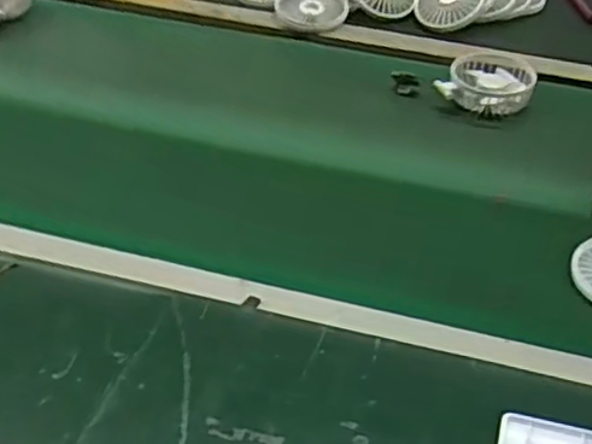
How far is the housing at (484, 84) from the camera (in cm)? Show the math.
Opposite edges: (432, 84), (536, 84)
Physical size ≈ 11.1 cm
Size in pixels = 536 - 432 = 104 px
Focal length ≈ 750 px
Distance = focal length × physical size / size in pixels = 750 × 11.1 / 104 = 80.0 cm
